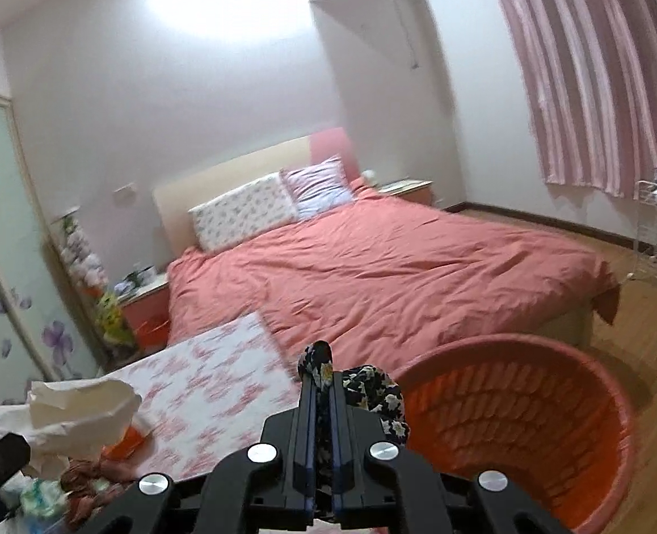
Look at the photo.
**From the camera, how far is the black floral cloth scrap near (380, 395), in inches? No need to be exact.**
5 in

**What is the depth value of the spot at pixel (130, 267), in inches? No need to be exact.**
89 in

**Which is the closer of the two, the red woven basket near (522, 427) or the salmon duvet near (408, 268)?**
The red woven basket

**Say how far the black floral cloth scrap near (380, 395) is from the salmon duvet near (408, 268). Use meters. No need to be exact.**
1.12 m

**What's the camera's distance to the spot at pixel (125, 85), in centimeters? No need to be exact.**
195 cm

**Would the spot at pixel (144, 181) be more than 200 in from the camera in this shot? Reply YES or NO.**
NO

